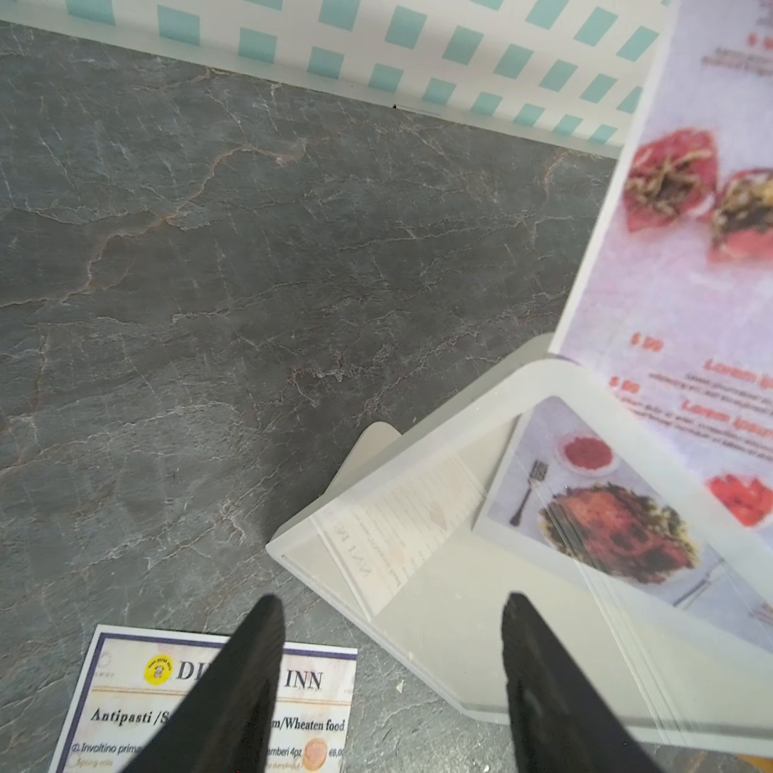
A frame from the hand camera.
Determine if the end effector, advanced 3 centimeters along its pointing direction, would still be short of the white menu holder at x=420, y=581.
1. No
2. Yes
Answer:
2
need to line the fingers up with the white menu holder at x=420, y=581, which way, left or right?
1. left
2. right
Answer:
2
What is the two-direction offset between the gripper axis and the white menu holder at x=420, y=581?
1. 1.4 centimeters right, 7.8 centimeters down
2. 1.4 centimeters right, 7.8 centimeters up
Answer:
1
